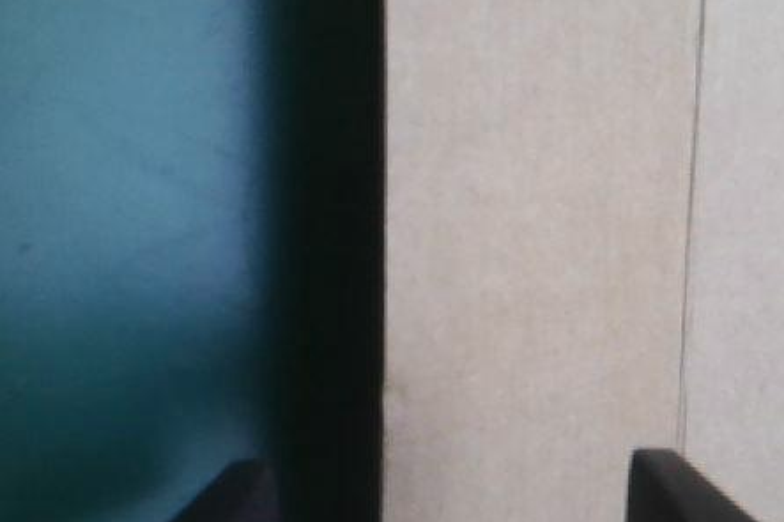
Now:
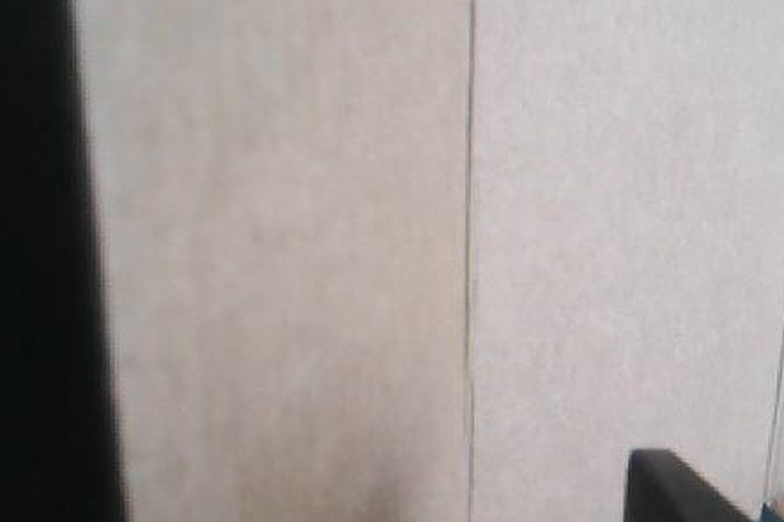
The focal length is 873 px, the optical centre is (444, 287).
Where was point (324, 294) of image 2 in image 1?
[582, 290]
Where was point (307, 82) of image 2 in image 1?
[584, 144]
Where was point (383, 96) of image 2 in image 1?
[633, 160]
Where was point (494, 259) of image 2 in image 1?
[708, 298]
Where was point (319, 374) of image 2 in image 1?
[573, 346]
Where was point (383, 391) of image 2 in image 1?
[616, 375]
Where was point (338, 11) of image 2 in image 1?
[608, 102]
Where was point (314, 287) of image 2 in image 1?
[575, 283]
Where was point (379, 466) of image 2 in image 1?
[609, 433]
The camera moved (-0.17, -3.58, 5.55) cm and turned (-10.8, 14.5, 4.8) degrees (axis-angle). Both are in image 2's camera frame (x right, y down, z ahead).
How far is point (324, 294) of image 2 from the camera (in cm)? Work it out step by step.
Same point in image 1: (582, 290)
Lens distortion: small
With the camera's turn undone = (582, 290) rotated by (10.8, -14.5, -4.8) degrees = (352, 121)
Parallax in y = 121 − 294 = -173 px
Pixels from centre = 121 − 287 = -166 px
Depth = (focal length × move down − pixels from centre × move ahead) / parallax = (873 × (-3.58) − (-166) × 5.55) / (-173) = (-3125.34 − (-921.3)) / (-173) = -2204.04 / (-173) = 12.7 cm
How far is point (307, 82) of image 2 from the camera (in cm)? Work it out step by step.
Same point in image 1: (584, 144)
Lens distortion: small
With the camera's turn undone = (584, 144) rotated by (10.8, -14.5, -4.8) degrees = (342, -34)
Parallax in y = -34 − 82 = -116 px
Pixels from centre = -34 − 287 = -321 px
Depth = (focal length × move down − pixels from centre × move ahead) / parallax = (873 × (-3.58) − (-321) × 5.55) / (-116) = (-3125.34 − (-1781.55)) / (-116) = -1343.79 / (-116) = 11.6 cm
